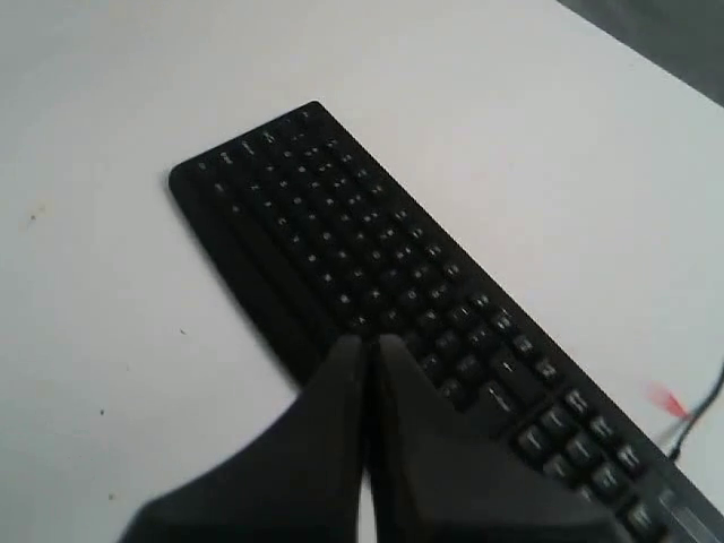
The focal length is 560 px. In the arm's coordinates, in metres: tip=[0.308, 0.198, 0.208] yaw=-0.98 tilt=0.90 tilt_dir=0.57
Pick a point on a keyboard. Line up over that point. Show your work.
Keyboard: at (322, 248)
Where the gripper would land: (341, 519)
Error right in the image ≈ -0.019 m
Error up in the image ≈ 0.168 m
Image right, in the arm's axes = (cos(yaw), sin(yaw)) = (cos(-0.98), sin(-0.98)) = (0.557, -0.830)
Image up, in the arm's axes = (-sin(yaw), cos(yaw)) = (0.830, 0.557)
Move = error right × image right + error up × image up = -0.019 × (0.557, -0.830) + 0.168 × (0.830, 0.557) = (0.129, 0.109) m
Target = tip + move = (0.308, 0.198) + (0.129, 0.109) = (0.437, 0.307) m
Length of the move = √(0.129² + 0.109²) = 0.169 m
Lined up before moving (within 0.02 m)? 0.169 ≥ 0.02, so no
